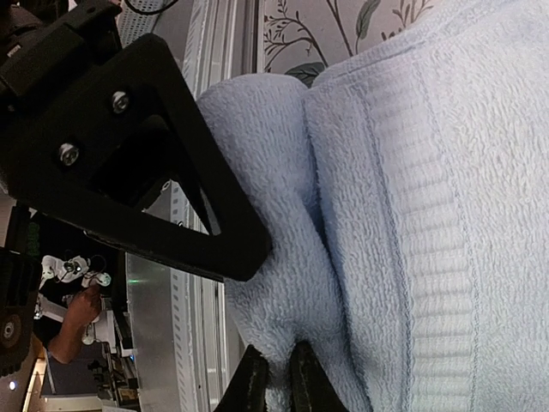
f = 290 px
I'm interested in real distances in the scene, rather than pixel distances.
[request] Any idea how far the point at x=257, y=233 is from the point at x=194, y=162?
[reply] about 2.7 centimetres
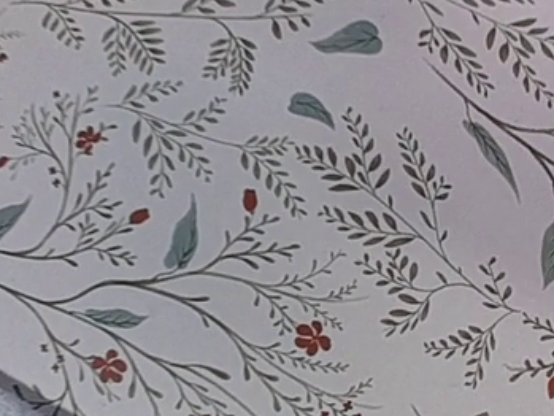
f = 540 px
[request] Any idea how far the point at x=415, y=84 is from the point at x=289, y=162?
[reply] about 6.6 centimetres
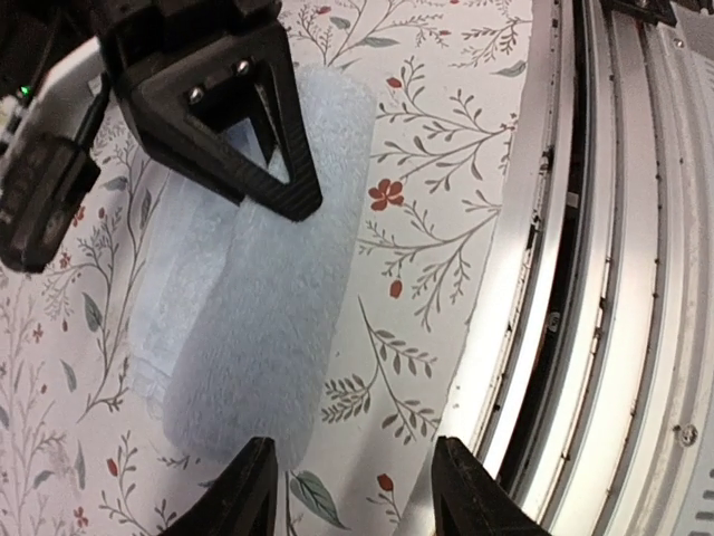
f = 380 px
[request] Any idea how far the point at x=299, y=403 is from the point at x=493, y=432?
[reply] about 9.4 centimetres
